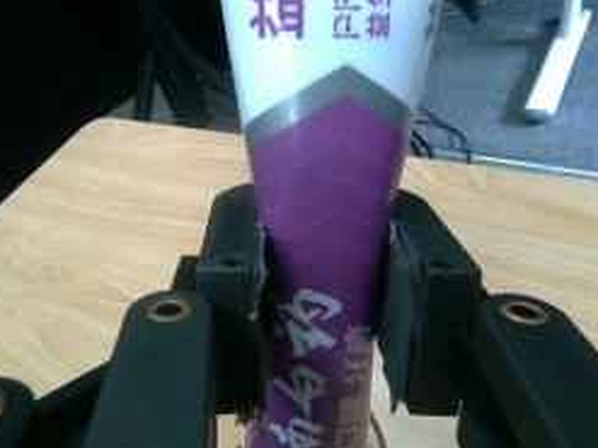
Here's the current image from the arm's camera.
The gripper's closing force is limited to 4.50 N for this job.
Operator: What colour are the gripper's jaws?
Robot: Black
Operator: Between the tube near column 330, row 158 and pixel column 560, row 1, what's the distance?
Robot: It comes to 192.7 centimetres.
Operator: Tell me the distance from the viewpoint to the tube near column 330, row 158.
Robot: I'd estimate 8.0 centimetres.
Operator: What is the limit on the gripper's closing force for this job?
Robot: The closing force is limited to 4.50 N.
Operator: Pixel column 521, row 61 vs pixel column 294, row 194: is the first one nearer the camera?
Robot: no
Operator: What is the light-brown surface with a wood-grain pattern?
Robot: It is a wooden-looking tabletop.
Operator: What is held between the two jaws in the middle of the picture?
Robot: A toothpaste-style tube
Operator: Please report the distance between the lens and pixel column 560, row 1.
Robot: 168.2 centimetres from the camera.
